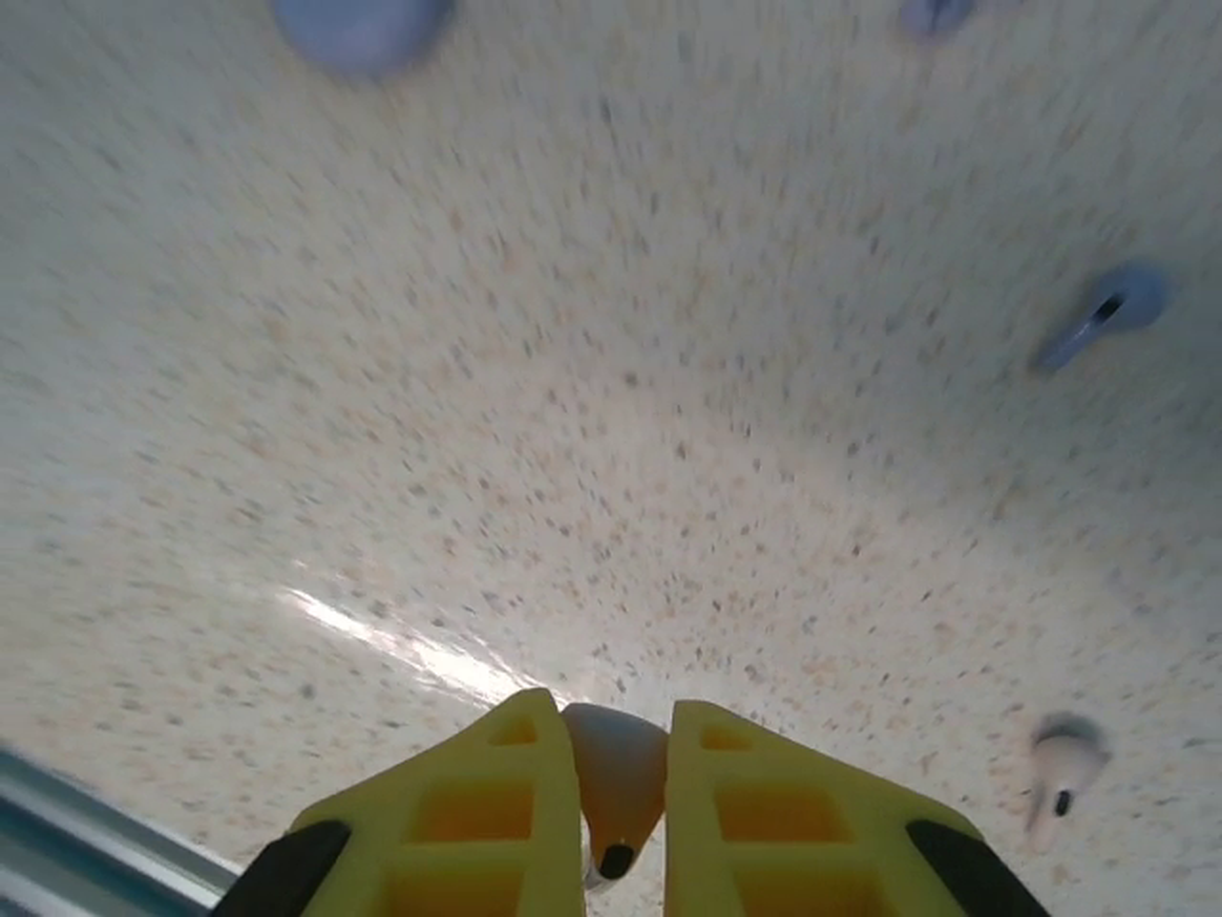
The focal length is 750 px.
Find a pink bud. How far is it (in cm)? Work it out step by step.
Pixel: (615, 767)
Opposite edges: (612, 709), (634, 860)
Size in the image = √((634 - 612)² + (860 - 709)²) = 153 px
Physical size ≈ 1.9 cm
Distance = focal length · physical size / size in the image = 750 · 1.9 / 153 = 9.3 cm
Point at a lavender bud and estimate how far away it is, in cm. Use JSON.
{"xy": [1098, 316], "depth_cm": 18.0}
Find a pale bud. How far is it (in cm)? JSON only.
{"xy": [1060, 755], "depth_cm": 19.2}
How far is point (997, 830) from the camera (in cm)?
20.0
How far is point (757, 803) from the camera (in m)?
0.070
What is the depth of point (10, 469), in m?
0.240
